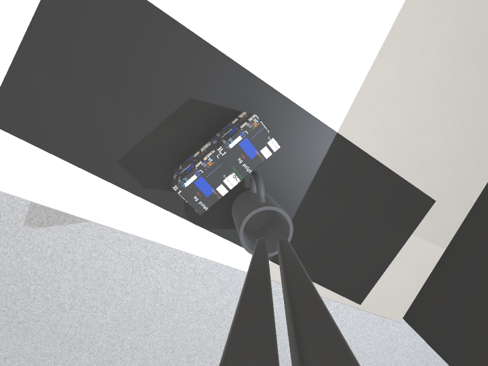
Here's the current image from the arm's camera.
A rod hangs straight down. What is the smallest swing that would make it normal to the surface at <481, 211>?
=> 90 degrees
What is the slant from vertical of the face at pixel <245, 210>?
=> 1 degree
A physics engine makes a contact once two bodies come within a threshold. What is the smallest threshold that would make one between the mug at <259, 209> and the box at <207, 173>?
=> 1.5 cm
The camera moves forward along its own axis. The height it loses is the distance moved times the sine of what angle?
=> 71 degrees
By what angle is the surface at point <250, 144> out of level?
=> 0 degrees
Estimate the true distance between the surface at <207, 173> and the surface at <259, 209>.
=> 8.0 cm
